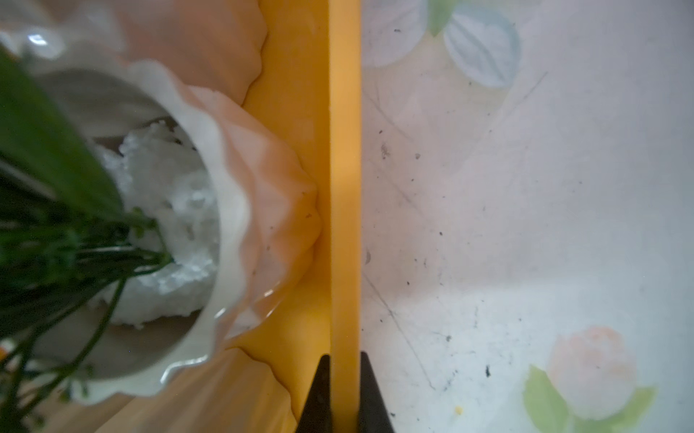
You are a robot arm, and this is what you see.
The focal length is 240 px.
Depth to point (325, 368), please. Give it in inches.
3.3in or so.
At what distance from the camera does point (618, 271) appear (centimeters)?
It's about 12.1cm away.
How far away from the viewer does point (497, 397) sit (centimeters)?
It's roughly 13.4cm from the lens.
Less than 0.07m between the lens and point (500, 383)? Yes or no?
No.
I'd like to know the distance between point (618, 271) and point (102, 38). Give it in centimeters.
Around 23.4cm.
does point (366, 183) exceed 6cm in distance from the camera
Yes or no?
Yes.
